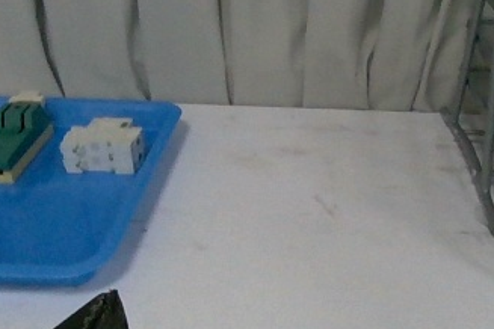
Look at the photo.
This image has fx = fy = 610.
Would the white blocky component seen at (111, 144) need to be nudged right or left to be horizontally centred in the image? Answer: right
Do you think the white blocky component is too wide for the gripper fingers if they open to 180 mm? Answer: no
